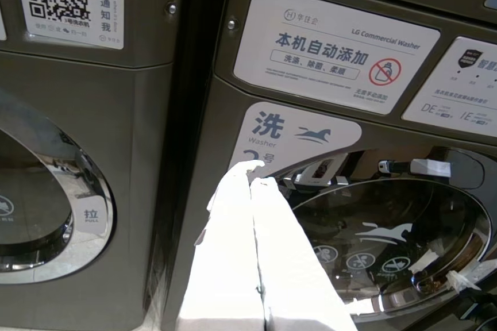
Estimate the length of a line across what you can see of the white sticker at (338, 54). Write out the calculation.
Physical size: about 19.1 cm
Edge pixels: (243, 31), (414, 73)
Apparent size = sqrt((414 - 243)^2 + (73 - 31)^2) = 176 px
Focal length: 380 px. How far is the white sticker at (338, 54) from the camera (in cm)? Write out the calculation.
Distance from the camera = focal length * physical size / apparent size = 380 * 19.1 / 176 = 41.2 cm
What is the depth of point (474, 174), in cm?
53.3
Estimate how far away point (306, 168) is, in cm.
53.6
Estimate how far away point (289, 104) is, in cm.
45.4
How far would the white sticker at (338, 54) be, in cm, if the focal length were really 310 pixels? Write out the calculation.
Distance from the camera = focal length * physical size / apparent size = 310 * 19.1 / 176 = 33.6 cm
